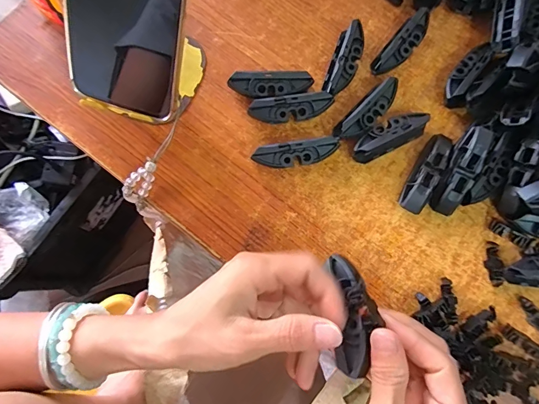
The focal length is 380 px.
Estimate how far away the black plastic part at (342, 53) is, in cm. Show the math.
Edge pixels: (359, 20), (333, 96)
Physical size ≈ 7.0 cm
Size in pixels = √((359 − 333)² + (96 − 20)²) = 80 px
Distance from the camera = focal length × physical size / size in pixels = 380 × 7.0 / 80 = 33.2 cm
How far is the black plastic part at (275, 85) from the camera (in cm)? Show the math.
Edge pixels: (227, 84), (313, 83)
Physical size ≈ 7.4 cm
Size in pixels = √((313 − 227)² + (84 − 83)²) = 86 px
Distance from the camera = focal length × physical size / size in pixels = 380 × 7.4 / 86 = 32.7 cm
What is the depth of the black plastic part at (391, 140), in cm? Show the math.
Edge pixels: (352, 153), (430, 115)
Physical size ≈ 7.3 cm
Size in pixels = √((430 − 352)² + (153 − 115)²) = 87 px
Distance from the camera = focal length × physical size / size in pixels = 380 × 7.3 / 87 = 31.9 cm
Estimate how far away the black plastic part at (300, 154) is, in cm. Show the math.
Edge pixels: (251, 157), (339, 145)
Physical size ≈ 7.4 cm
Size in pixels = √((339 − 251)² + (157 − 145)²) = 89 px
Distance from the camera = focal length × physical size / size in pixels = 380 × 7.4 / 89 = 31.6 cm
